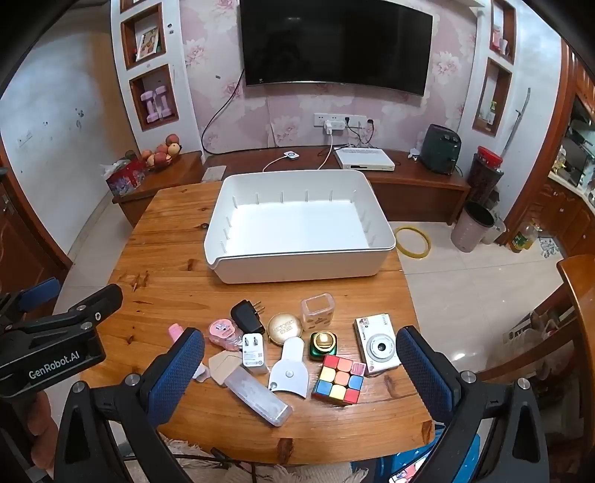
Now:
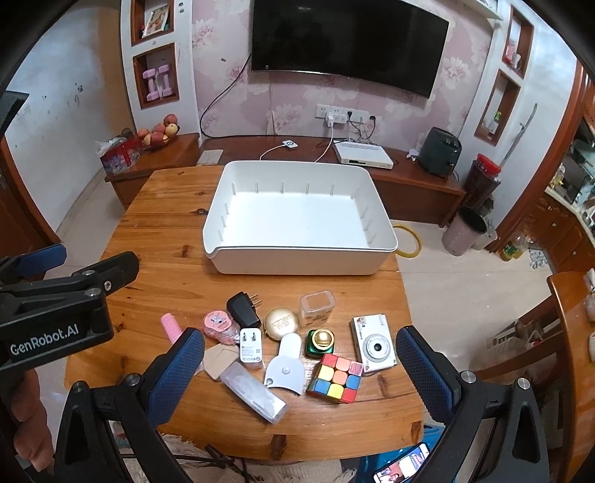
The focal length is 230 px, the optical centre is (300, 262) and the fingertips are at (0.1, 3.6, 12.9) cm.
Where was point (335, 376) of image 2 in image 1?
[337, 377]
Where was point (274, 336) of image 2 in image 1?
[277, 340]
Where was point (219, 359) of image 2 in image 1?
[224, 365]
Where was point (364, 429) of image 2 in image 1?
[372, 430]
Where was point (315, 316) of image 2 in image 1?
[316, 319]
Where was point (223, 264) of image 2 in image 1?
[225, 274]
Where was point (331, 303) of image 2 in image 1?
[331, 305]
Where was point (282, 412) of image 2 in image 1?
[284, 414]
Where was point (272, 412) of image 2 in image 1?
[275, 415]
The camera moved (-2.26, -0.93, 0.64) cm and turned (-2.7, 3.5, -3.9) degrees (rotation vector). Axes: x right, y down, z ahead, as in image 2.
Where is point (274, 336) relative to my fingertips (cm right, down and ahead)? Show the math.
In image 1: (277, 340)
Lens distortion: small
With the camera's turn undone = (277, 340) rotated by (2.7, -3.5, 3.9) degrees = (258, 327)
Shift in x = 258 - 274 = -16 px
Pixels from centre = 258 - 300 = -42 px
Depth = (focal length * move right - pixels from centre * move ahead) / shift = (230 * (-2.26) - (-42) * 0.64) / (-16) = (-519.8 - (-26.88)) / (-16) = -492.92 / (-16) = 30.8 cm
Right of the camera: about -3.6 cm
Down from the camera: about 10.2 cm
Offset = (right, down, depth) - fingertips = (-3.6, 10.2, 30.8) - (0.1, 3.6, 12.9) = (-3.7, 6.6, 17.9) cm
Between the fingers? no
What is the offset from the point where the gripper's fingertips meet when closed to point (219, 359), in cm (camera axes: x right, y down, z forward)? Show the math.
In image 1: (224, 365)
Lens distortion: large, but it mostly cancels out here
With the camera's turn undone = (224, 365) rotated by (2.7, -3.5, 3.9) degrees = (203, 349)
Shift in x = 203 - 219 = -16 px
Pixels from centre = 203 - 300 = -97 px
Depth = (focal length * move right - pixels from centre * move ahead) / shift = (230 * (-2.26) - (-97) * 0.64) / (-16) = (-519.8 - (-62.08)) / (-16) = -457.72 / (-16) = 28.6 cm
Right of the camera: about -11.2 cm
Down from the camera: about 13.5 cm
Offset = (right, down, depth) - fingertips = (-11.2, 13.5, 28.6) - (0.1, 3.6, 12.9) = (-11.3, 9.9, 15.7) cm
Between the fingers? no
